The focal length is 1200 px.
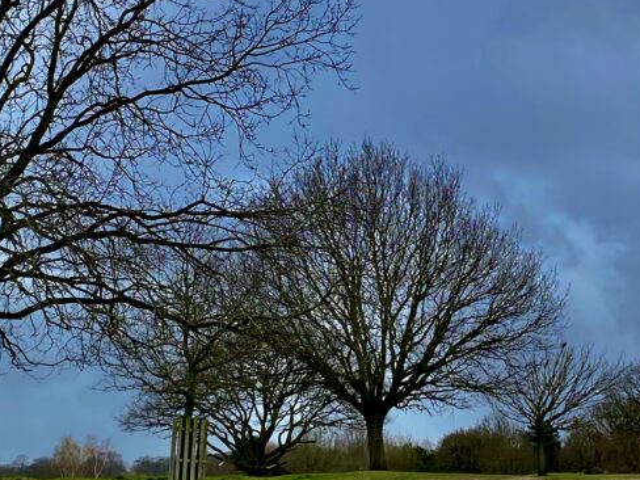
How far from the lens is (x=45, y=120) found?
21.4 metres

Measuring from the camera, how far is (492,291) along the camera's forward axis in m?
47.2

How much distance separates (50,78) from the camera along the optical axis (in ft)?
71.2

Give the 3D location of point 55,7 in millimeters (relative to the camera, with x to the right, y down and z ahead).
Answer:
(-4590, -4099, 21297)

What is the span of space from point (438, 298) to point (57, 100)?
2737 cm

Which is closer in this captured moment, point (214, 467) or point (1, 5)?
point (1, 5)

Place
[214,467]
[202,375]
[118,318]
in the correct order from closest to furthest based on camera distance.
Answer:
[118,318] → [202,375] → [214,467]

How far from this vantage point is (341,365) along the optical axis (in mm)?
46268

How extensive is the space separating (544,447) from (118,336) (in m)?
37.6

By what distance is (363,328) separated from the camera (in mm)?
46029

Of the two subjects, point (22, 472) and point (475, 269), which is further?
point (22, 472)

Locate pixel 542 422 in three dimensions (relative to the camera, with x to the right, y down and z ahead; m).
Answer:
(10.23, 8.32, 54.99)

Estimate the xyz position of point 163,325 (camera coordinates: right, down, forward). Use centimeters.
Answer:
(-257, 140, 2061)

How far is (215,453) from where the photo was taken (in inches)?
2092

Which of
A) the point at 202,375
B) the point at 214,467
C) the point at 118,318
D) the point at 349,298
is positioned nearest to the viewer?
the point at 118,318

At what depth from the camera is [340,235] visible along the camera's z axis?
42.5 meters

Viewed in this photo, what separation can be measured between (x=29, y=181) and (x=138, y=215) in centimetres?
211

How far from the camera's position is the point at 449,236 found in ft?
155

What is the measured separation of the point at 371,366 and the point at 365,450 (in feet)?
36.1

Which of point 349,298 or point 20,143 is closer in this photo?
point 20,143

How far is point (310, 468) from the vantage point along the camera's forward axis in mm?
56004

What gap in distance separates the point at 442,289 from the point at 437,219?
2747 mm

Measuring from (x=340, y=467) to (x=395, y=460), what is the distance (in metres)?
3.16
